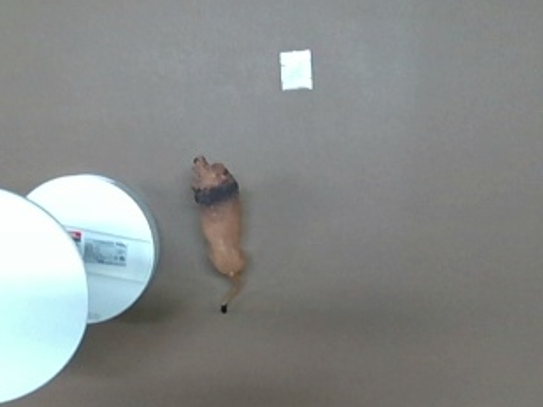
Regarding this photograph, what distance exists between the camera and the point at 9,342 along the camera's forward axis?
34.3cm

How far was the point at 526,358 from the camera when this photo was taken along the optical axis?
578 mm

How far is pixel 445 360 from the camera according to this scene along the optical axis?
575 millimetres

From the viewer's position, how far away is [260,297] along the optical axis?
566 mm

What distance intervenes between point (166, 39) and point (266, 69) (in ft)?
0.274

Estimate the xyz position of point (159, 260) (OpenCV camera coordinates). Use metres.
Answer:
(-0.094, 0.048, 0.559)

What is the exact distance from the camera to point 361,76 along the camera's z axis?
558 millimetres

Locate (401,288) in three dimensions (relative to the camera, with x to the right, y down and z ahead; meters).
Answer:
(0.106, 0.071, 0.570)

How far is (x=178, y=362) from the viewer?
0.567 m

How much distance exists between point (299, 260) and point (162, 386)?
15.9 centimetres

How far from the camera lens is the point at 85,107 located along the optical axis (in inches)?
21.67

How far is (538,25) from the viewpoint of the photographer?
56.0 centimetres

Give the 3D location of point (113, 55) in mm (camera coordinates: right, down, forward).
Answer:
(-128, -119, 549)

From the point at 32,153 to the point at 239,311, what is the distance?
0.216 metres

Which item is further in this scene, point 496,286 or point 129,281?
point 496,286

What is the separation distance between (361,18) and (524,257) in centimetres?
23.4

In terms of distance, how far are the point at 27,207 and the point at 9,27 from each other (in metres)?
0.267

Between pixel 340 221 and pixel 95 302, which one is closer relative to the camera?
pixel 95 302

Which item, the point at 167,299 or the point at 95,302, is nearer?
the point at 95,302

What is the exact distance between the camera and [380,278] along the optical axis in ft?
1.867

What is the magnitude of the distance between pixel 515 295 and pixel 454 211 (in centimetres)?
8.8
